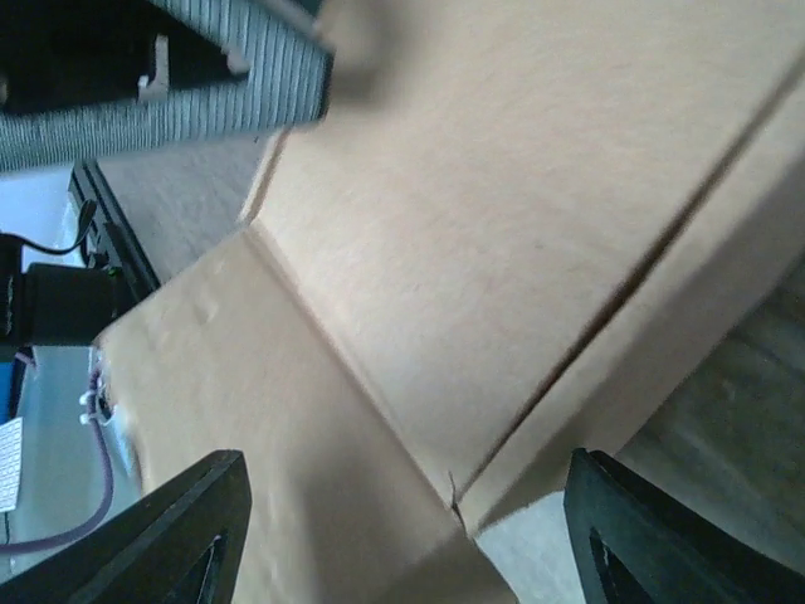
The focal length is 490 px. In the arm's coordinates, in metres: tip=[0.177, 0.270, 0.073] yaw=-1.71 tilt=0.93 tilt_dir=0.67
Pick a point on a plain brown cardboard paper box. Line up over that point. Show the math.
Plain brown cardboard paper box: at (501, 162)
Spot straight below the gripper: (408, 479)
Gap right in the picture ≈ 0.024 m
Gap up in the picture ≈ 0.056 m
Picture right, in the arm's axes = (cos(yaw), sin(yaw)) = (cos(-1.71), sin(-1.71)) = (-0.139, -0.990)
Picture up, in the arm's axes = (-sin(yaw), cos(yaw)) = (0.990, -0.139)
Move = gap right × picture right + gap up × picture up = 0.024 × (-0.139, -0.990) + 0.056 × (0.990, -0.139) = (0.052, -0.032) m
New position = tip + move = (0.177, 0.270) + (0.052, -0.032) = (0.229, 0.238) m
Length of the move = √(0.052² + (-0.032)²) = 0.061 m
Lined up before moving (within 0.02 m)? 0.061 ≥ 0.02, so no
